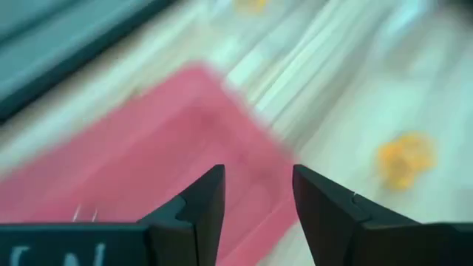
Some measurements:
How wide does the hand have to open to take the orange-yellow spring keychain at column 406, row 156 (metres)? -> 0.056
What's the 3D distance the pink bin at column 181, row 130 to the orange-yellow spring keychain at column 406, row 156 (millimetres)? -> 297
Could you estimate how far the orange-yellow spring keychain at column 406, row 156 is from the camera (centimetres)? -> 31.8
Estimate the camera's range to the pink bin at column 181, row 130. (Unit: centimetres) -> 27.9
